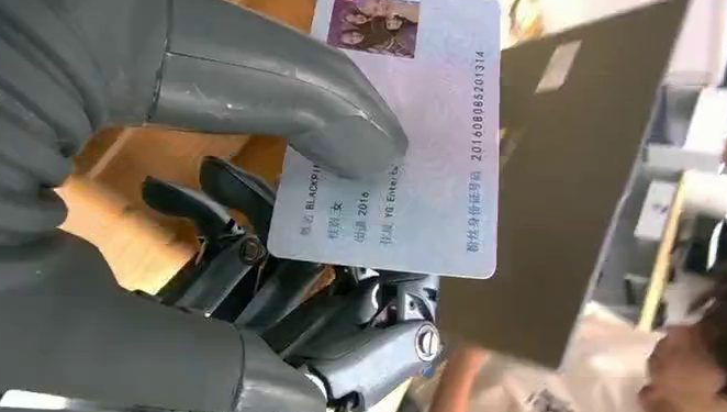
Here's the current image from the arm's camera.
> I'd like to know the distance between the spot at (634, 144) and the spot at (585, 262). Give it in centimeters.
8.9 centimeters
